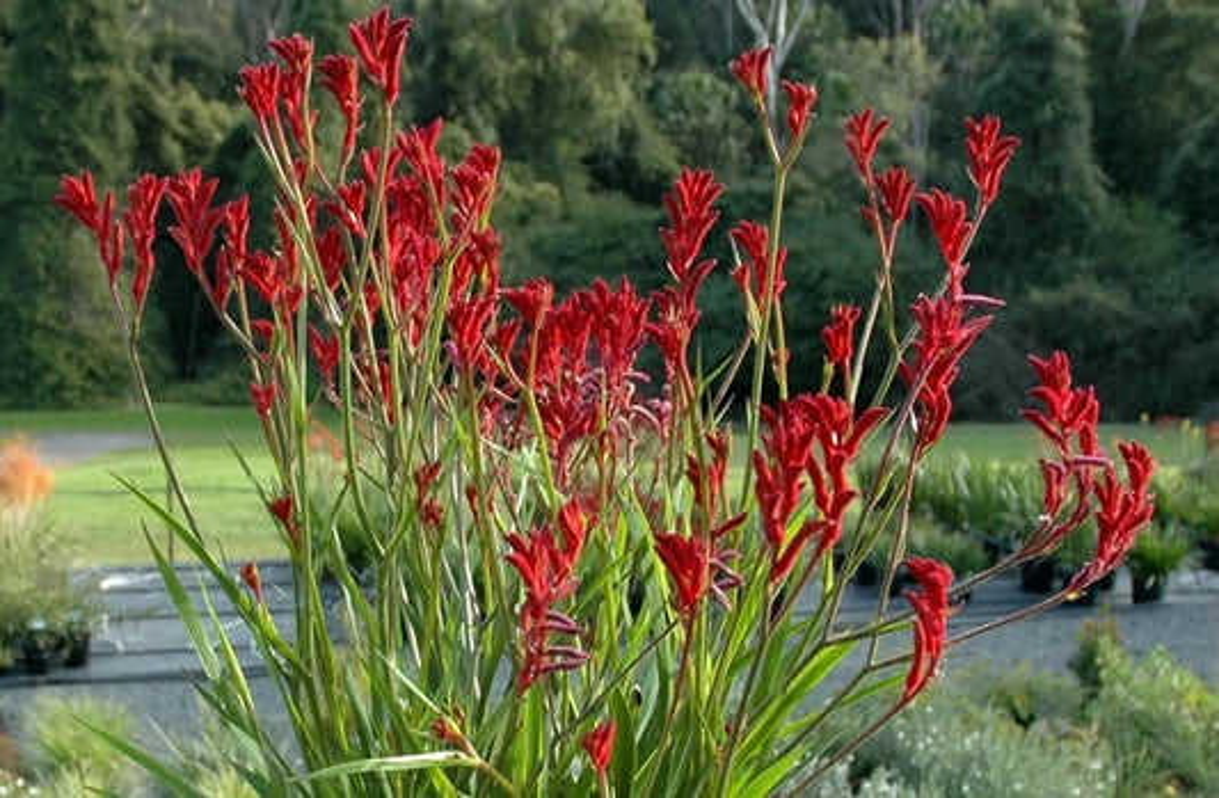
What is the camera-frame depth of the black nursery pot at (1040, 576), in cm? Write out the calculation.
Edge pixels: (1038, 558), (1038, 594)
Real size across the line of sight ≈ 18.7 cm
Size in the image = 594 − 558 = 36 px
Focal length ≈ 1850 px
Depth = focal length × real size ÷ size in the image = 1850 × 18.7 ÷ 36 = 961.0 cm
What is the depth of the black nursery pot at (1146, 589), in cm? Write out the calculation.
Edge pixels: (1131, 589), (1165, 589)
Real size across the line of sight ≈ 17.6 cm
Size in the image = 1165 − 1131 = 34 px
Depth = focal length × real size ÷ size in the image = 1850 × 17.6 ÷ 34 = 957.6 cm
